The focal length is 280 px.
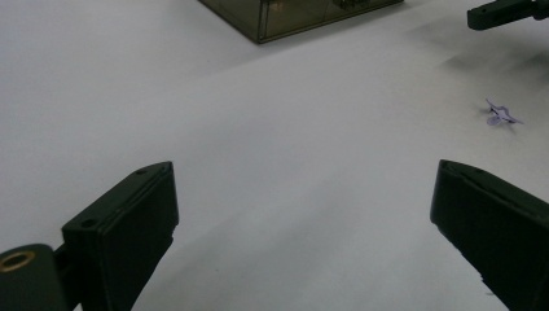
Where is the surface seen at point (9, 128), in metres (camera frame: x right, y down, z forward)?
(-0.142, -0.014, 0.150)

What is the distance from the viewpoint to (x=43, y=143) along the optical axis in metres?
0.146

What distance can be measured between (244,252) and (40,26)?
0.779 feet

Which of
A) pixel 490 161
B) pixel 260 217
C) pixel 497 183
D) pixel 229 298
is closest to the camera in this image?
pixel 497 183

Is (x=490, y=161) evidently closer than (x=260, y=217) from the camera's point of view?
No

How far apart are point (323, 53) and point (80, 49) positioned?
186 mm

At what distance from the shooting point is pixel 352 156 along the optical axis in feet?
0.550

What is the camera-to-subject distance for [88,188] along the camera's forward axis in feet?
0.436

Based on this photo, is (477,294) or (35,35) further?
(35,35)

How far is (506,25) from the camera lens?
0.338m

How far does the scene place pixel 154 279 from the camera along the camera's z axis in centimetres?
11.1

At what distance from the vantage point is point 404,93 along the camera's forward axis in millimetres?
217

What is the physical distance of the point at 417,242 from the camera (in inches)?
5.36

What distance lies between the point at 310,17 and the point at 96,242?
25.2 centimetres

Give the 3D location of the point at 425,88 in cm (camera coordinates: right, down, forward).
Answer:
(12.1, -5.4, 22.5)

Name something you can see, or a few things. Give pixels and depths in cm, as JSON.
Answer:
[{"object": "star", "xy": [499, 115], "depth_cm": 21.1}]

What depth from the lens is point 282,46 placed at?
240 mm

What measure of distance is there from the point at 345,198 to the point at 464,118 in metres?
0.129
